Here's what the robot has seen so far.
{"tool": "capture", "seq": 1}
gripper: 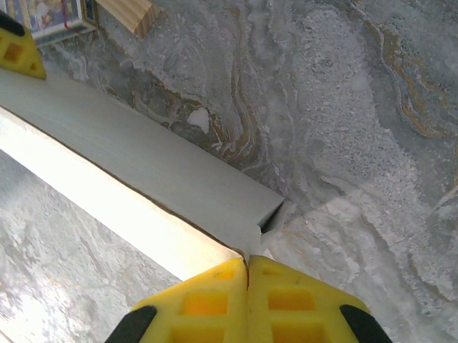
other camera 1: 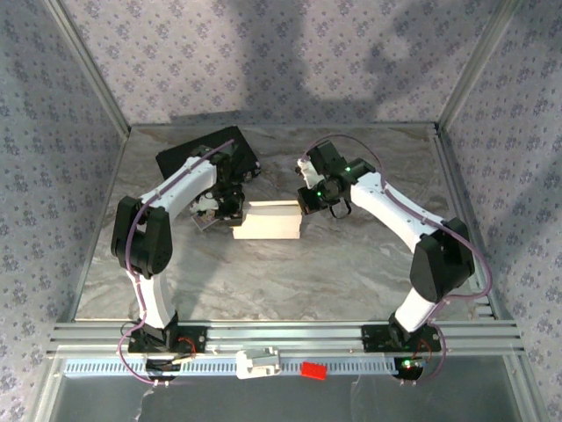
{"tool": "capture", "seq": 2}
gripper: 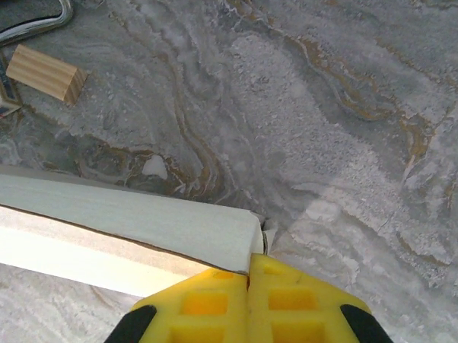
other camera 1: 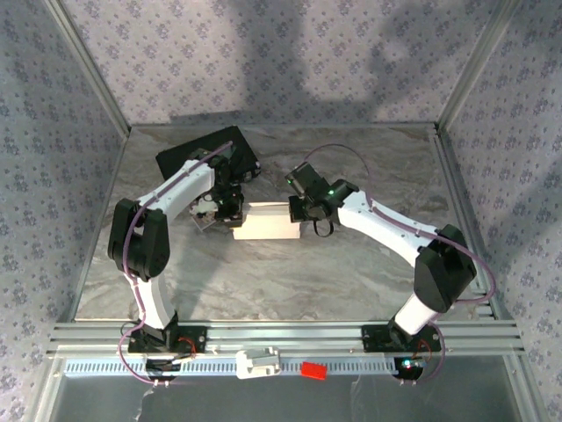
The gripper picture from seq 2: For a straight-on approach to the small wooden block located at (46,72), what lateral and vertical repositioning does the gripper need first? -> You'd go 16.3cm left and 3.5cm up.
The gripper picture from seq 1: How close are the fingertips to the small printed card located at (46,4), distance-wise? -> Around 30.8cm to the small printed card located at (46,4).
